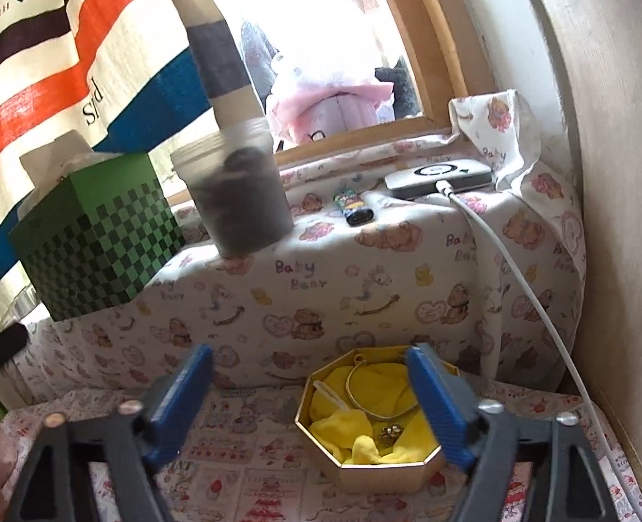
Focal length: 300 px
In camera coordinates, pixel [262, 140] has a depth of 9 inches.
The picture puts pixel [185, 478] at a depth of 8 inches.
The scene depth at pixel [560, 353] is 9 inches.
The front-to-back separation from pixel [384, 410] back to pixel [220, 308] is 2 inches.
